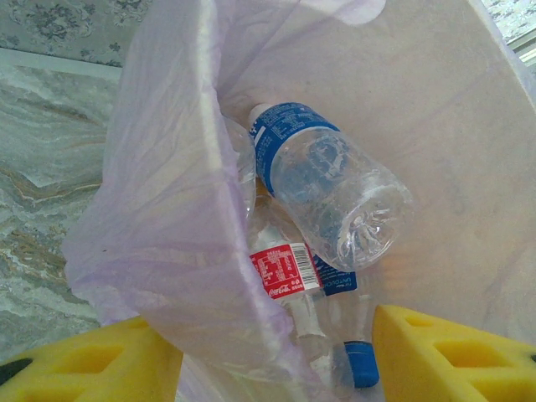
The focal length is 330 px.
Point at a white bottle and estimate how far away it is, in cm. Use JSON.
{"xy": [348, 205], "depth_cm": 16.3}
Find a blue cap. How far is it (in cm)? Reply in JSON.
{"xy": [360, 351], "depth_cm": 24.6}
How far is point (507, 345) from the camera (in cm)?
6.6
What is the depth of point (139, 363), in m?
0.065
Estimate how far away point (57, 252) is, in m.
0.294
